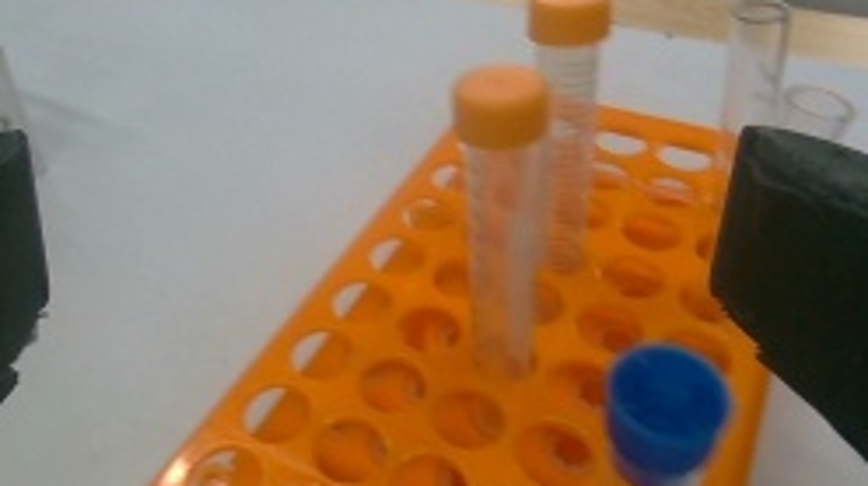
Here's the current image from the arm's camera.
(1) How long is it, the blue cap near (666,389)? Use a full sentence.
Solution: End to end, the blue cap near (666,389) spans about 0.020 m.
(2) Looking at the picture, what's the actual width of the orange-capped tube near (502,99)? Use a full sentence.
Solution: The width across the orange-capped tube near (502,99) works out to 0.017 m.
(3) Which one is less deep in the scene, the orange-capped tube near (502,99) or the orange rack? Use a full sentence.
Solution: Looking at the orange-capped tube near (502,99) and the orange rack, the camera sits closer to the orange-capped tube.
